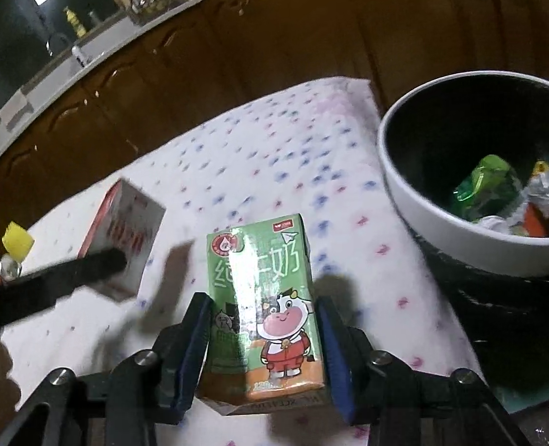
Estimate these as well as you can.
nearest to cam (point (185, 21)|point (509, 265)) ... point (509, 265)
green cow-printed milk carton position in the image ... (264, 304)
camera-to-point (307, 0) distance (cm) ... 69
